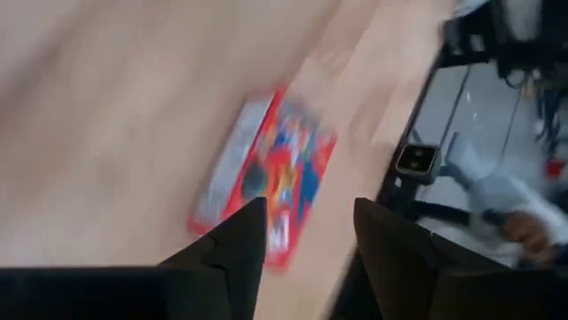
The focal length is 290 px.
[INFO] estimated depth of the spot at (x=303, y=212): 22.5cm
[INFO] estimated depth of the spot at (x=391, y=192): 38.2cm
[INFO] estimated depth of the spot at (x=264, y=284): 25.7cm
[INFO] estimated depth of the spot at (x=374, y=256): 8.6cm
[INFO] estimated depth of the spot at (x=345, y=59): 31.3cm
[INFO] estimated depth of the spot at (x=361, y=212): 9.7cm
